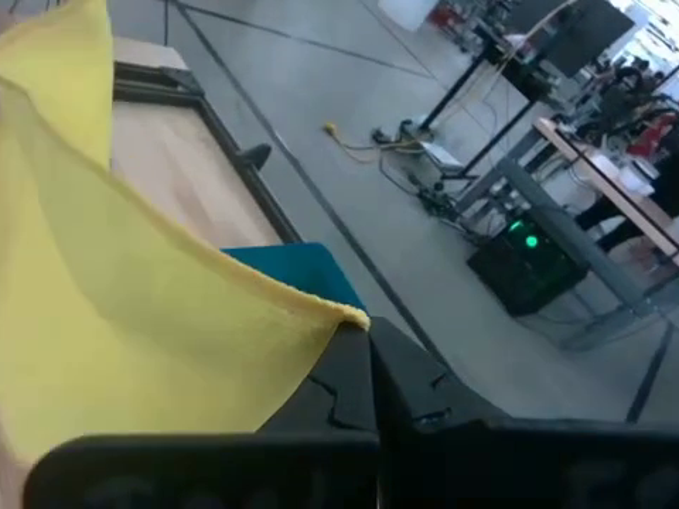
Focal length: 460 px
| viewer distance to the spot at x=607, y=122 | 2870 millimetres. |
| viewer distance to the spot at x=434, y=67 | 4993 millimetres. |
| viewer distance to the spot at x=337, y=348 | 87 millimetres. |
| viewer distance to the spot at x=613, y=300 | 2981 millimetres. |
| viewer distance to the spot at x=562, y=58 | 2852 millimetres. |
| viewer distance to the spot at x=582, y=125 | 2920 millimetres. |
